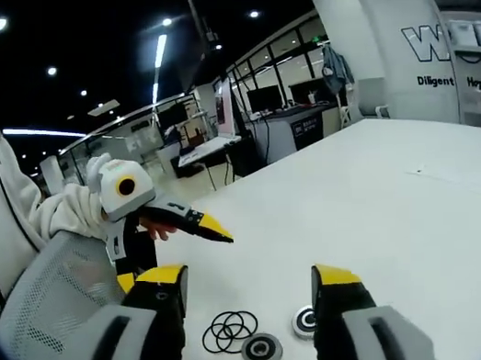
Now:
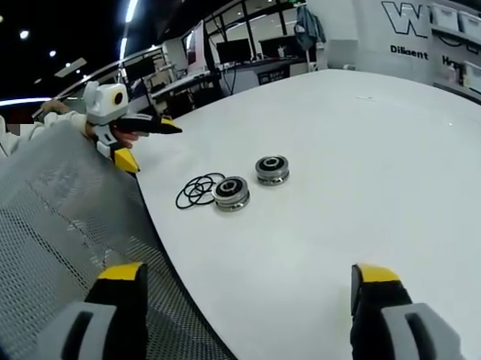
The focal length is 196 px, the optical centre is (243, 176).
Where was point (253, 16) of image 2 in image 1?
[279, 59]
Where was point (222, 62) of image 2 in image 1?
[254, 111]
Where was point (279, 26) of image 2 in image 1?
[305, 67]
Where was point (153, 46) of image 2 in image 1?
[184, 92]
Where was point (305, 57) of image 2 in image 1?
[336, 101]
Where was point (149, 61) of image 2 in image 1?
[181, 108]
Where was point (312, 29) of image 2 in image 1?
[339, 71]
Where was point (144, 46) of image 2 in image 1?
[176, 91]
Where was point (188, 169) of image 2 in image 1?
[216, 295]
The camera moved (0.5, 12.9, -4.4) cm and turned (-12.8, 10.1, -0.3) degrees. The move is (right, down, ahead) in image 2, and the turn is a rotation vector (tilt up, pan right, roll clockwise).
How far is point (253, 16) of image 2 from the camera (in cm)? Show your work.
Match in image 1: (279, 59)
Lens distortion: too large to triangulate
Depth by eye ≈ 310.1 cm
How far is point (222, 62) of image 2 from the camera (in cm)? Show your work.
Match in image 1: (254, 111)
Lens distortion: too large to triangulate
Depth by eye ≈ 243.1 cm
